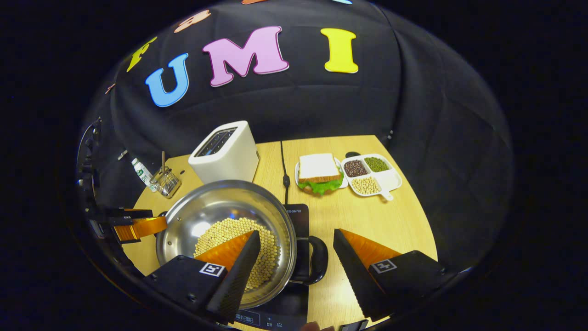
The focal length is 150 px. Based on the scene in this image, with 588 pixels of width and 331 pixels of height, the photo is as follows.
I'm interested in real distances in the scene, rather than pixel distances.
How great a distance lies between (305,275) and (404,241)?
0.214m

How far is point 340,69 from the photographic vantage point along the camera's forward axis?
0.505 m

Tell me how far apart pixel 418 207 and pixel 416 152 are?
547 mm

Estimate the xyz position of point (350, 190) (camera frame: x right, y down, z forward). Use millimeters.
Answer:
(139, 60, 352)

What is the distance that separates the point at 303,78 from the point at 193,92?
55.0 cm

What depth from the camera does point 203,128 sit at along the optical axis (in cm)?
68.0

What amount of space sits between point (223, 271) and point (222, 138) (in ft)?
1.286

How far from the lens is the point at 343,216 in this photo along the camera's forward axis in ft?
0.981

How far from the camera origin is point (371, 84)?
0.545 meters

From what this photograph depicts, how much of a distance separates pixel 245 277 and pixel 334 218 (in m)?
0.256

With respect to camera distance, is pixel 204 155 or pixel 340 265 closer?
pixel 340 265

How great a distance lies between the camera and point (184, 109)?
1.892 ft

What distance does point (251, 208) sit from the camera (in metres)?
0.253

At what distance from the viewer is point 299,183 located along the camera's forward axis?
36.9cm

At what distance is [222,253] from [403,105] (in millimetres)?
946

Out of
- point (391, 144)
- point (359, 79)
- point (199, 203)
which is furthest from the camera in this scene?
point (391, 144)

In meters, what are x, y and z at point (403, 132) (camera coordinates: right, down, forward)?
(0.615, -0.237, 0.664)

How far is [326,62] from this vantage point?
48.3 cm

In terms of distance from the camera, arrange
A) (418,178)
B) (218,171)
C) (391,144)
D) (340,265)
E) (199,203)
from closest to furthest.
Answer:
(340,265) < (199,203) < (218,171) < (418,178) < (391,144)

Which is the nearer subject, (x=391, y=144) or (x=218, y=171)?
(x=218, y=171)

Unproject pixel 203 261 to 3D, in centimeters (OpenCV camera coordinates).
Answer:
(-6.2, 7.1, 6.7)

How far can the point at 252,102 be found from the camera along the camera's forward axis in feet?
2.021

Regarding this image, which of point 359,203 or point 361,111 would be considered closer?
point 359,203
